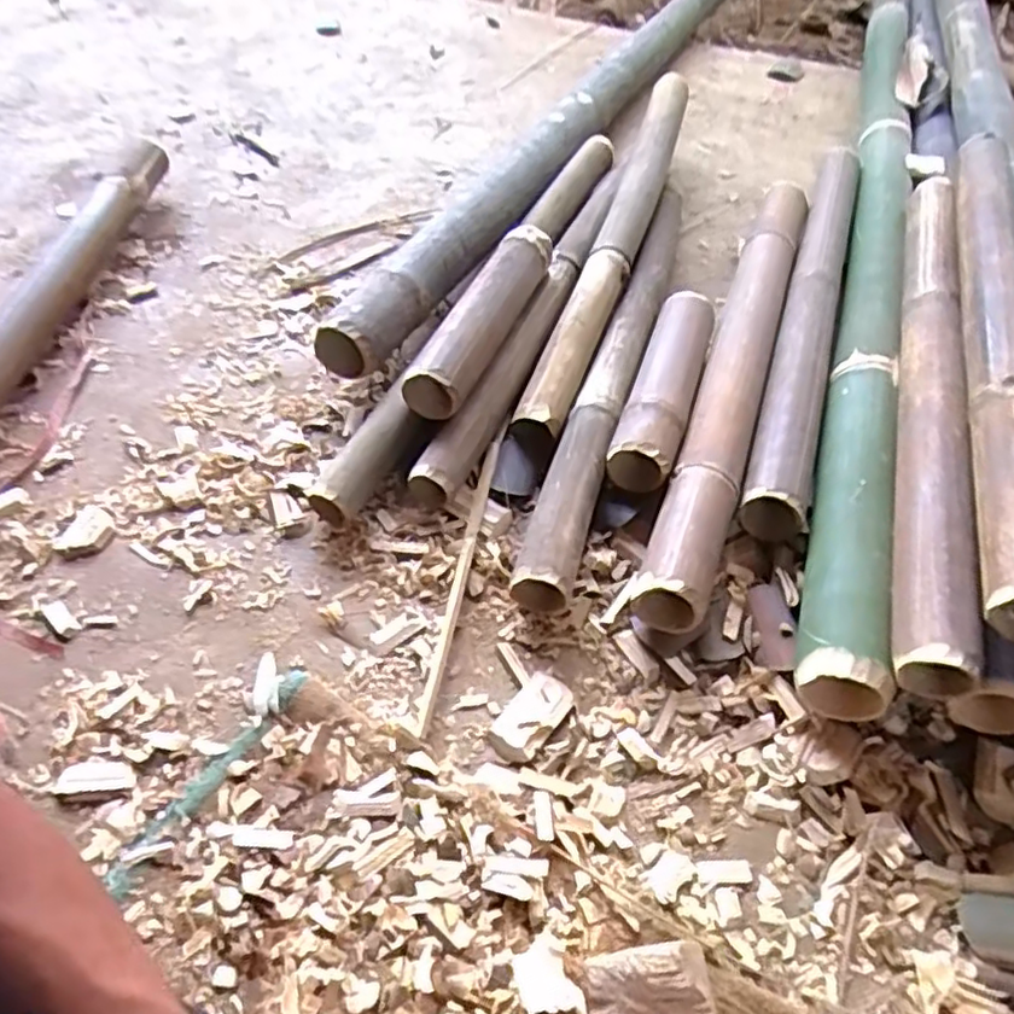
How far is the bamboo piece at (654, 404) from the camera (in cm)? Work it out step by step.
Opposite edges: (702, 295), (627, 492)
True size ~ 20.4 cm
Apparent size = sqrt((702 - 627)**2 + (492 - 295)**2) = 211 px
Focal length ~ 760 px
Distance = focal length * true size / apparent size = 760 * 20.4 / 211 = 73.5 cm
